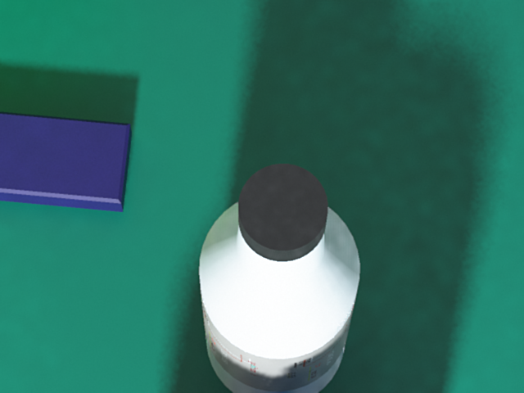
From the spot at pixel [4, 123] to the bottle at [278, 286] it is 22.7cm.
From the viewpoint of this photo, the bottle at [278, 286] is 79.0cm away.
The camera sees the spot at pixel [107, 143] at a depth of 97.1cm.
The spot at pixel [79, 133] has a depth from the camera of 97.2cm.
